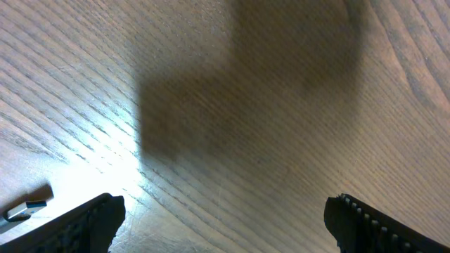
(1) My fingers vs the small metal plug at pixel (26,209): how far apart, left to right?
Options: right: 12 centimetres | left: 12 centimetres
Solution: left: 12 centimetres
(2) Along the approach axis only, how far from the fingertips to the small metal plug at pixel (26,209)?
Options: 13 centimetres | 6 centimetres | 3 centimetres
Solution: 3 centimetres
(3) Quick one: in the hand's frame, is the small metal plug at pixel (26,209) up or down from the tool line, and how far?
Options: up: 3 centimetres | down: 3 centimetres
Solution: down: 3 centimetres
